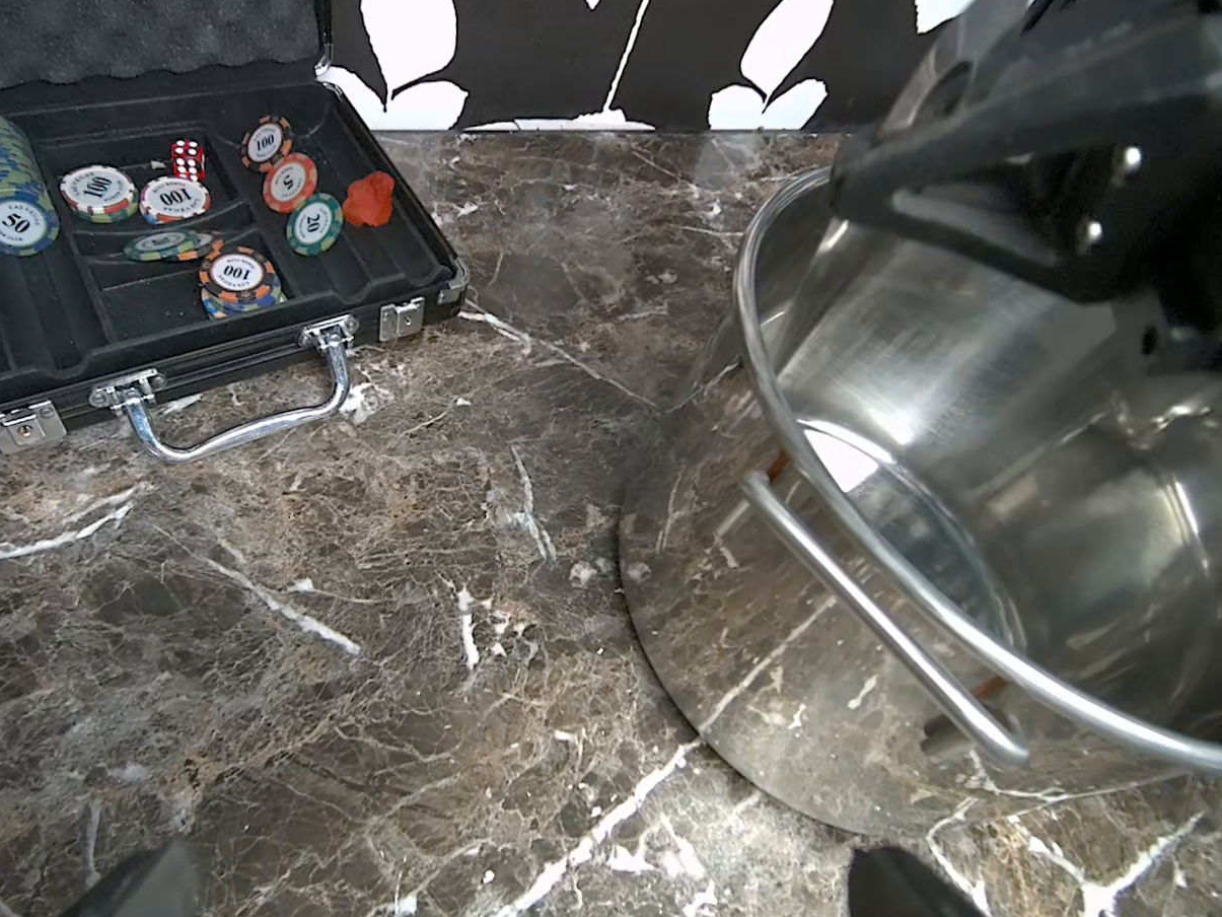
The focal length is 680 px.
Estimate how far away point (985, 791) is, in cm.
24.2
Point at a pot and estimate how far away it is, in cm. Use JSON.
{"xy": [996, 565], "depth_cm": 40.5}
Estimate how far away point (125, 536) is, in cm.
32.5
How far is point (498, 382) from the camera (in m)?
0.425
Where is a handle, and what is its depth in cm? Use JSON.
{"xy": [962, 708], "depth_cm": 18.6}
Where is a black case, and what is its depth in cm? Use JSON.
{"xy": [124, 23], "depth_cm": 40.9}
